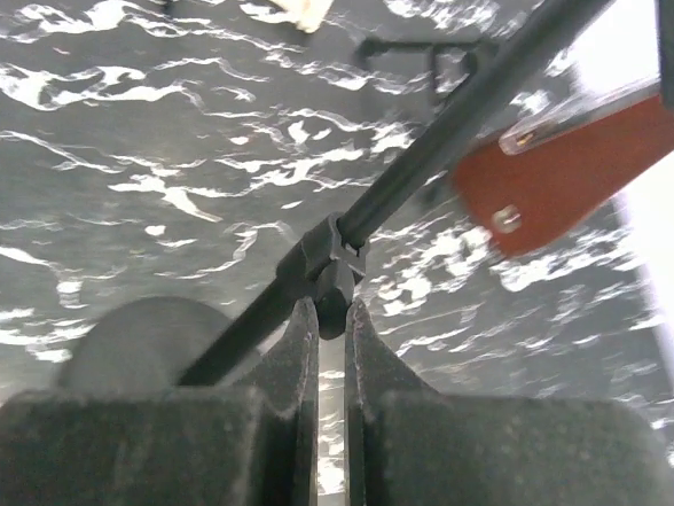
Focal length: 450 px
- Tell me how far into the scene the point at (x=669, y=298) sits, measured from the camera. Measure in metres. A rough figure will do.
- Maybe 0.48 metres.
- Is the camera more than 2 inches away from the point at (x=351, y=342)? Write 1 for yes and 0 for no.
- 1
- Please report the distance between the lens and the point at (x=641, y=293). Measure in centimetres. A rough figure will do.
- I'd say 49 centimetres.
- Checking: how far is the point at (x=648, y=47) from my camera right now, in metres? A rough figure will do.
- That's 0.49 metres.
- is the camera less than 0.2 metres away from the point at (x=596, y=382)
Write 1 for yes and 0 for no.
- 0
